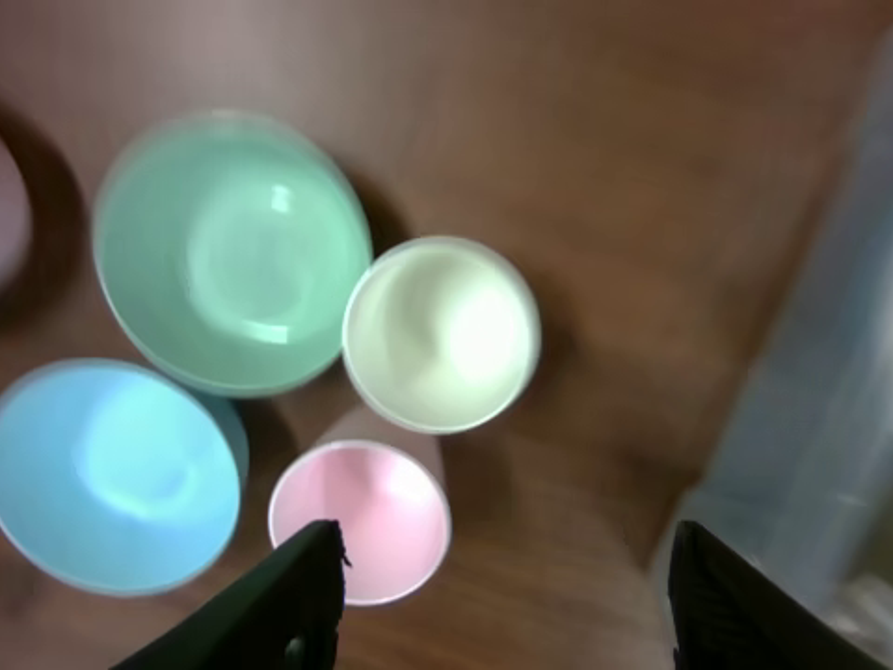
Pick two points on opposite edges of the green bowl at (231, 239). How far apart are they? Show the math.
True span ≈ 13.6 cm
Opposite edges: (183, 381), (272, 121)
Apparent span = √((272 - 183)² + (381 - 121)²) = 275 px
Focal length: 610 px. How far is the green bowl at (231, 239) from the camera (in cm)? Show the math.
Distance = focal length · true span / apparent span = 610 · 13.6 / 275 = 30.2 cm
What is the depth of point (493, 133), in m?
0.31
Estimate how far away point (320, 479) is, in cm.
30.2
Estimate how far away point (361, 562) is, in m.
0.29
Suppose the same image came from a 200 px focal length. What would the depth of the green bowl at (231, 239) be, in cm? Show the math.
Distance = focal length · true span / apparent span = 200 · 13.6 / 275 = 9.9 cm
